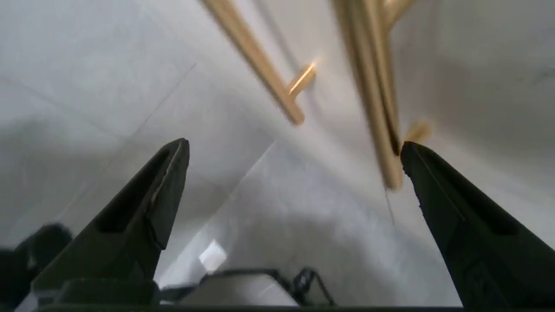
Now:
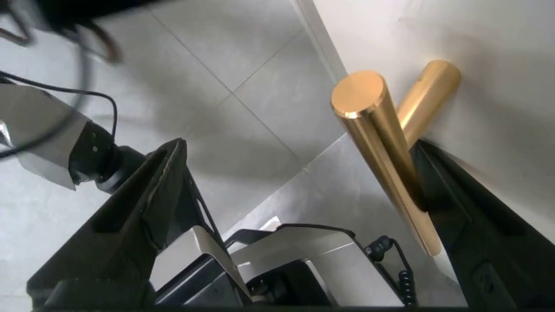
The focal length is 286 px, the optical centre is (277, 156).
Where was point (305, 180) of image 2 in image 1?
[233, 208]
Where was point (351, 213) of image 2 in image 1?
[281, 233]
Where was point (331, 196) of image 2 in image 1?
[260, 219]
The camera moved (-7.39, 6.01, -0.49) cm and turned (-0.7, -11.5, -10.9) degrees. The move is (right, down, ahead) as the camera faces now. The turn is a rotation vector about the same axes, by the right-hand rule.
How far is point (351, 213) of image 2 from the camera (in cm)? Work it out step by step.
Same point in image 1: (281, 233)
Lens distortion: small
Corrected for the turn = (281, 233) rotated by (0.7, 11.5, 10.9) degrees = (324, 235)
Disparity in x = 324 - 351 = -27 px
Pixels from centre = 324 - 277 = 47 px
Depth = (focal length * move right - pixels from centre * move ahead) / disparity = (286 * (-7.39) - 47 * (-0.49)) / (-27) = (-2113.54 - (-23.03)) / (-27) = -2090.51 / (-27) = 77.4 cm
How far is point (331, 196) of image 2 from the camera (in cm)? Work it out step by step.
Same point in image 1: (260, 219)
Lens distortion: small
Corrected for the turn = (260, 219) rotated by (0.7, 11.5, 10.9) degrees = (306, 217)
Disparity in x = 306 - 331 = -25 px
Pixels from centre = 306 - 277 = 29 px
Depth = (focal length * move right - pixels from centre * move ahead) / disparity = (286 * (-7.39) - 29 * (-0.49)) / (-25) = (-2113.54 - (-14.21)) / (-25) = -2099.33 / (-25) = 84.0 cm
